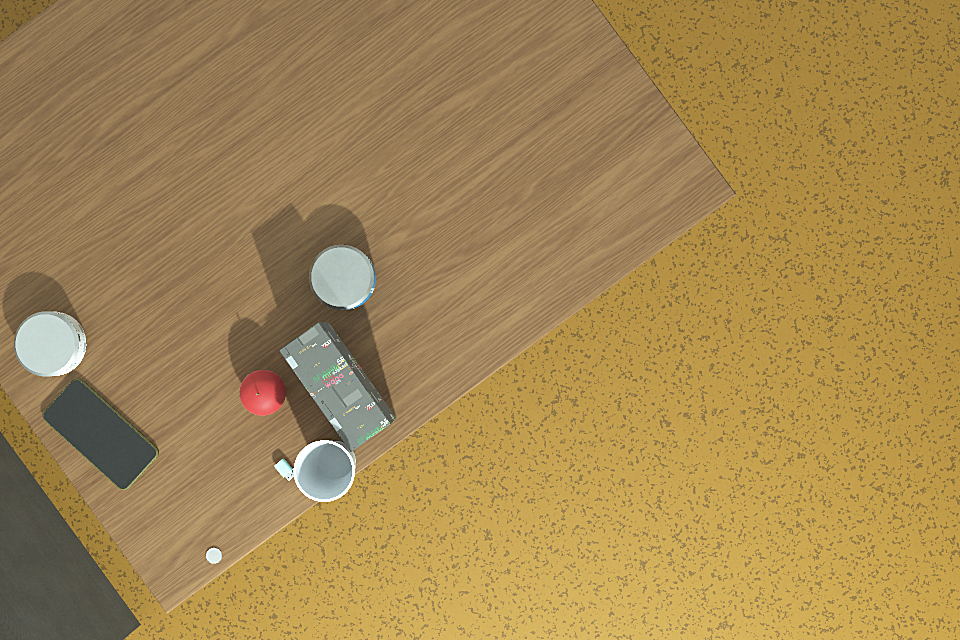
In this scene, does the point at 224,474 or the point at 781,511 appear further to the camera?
the point at 781,511

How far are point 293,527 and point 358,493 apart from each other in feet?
0.456

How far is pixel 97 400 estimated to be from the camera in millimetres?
1428

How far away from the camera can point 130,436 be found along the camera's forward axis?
142.7 cm

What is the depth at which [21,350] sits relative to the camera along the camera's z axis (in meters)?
1.402

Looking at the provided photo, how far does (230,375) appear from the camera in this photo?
1436mm

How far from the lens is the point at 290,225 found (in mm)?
1439

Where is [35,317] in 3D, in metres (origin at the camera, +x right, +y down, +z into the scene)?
(-0.577, -0.003, 1.403)

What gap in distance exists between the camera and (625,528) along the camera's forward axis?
204.8 cm

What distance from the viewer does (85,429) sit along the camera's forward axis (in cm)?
142.8

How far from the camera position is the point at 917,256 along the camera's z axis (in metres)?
2.054

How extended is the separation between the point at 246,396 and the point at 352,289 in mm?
193

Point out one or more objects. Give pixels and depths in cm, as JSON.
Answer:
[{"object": "box", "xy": [338, 384], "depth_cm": 134.3}, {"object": "phone", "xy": [100, 434], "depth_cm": 142.8}]

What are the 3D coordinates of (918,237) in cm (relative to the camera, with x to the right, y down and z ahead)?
(83.4, -15.7, 205.4)

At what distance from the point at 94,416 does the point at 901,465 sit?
1.456m

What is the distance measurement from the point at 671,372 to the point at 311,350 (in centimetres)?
91.3

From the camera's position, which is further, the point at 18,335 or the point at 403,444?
the point at 403,444
